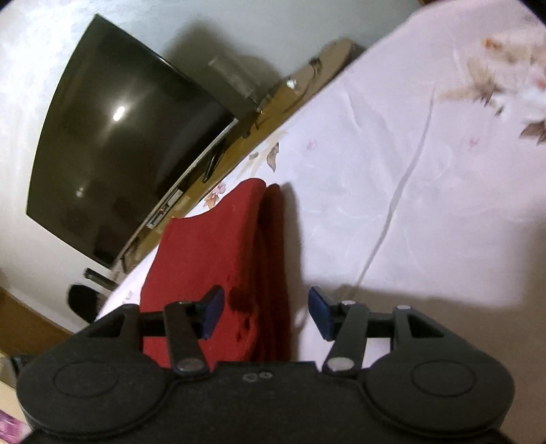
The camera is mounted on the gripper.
Is the television at [119, 137] more than 30 centimetres from where the picture was taken?
Answer:
Yes
Determine whether the point at [94, 152] or the point at [346, 279] is closer to the camera.
Answer:
point at [346, 279]
What's the distance to the point at [351, 71] from the camera position? Answer in cm. Just the number.
Answer:
34.5
Check: the point at [117, 322] nearer than 20 centimetres to camera?
Answer:
Yes
Which is closer to where the photo was taken from, the point at [407, 161] or the point at [356, 43]?
Answer:
point at [407, 161]
How far does the point at [364, 218] lie from the point of view of this shot? Answer in cm. Just the number.
Answer:
18.9
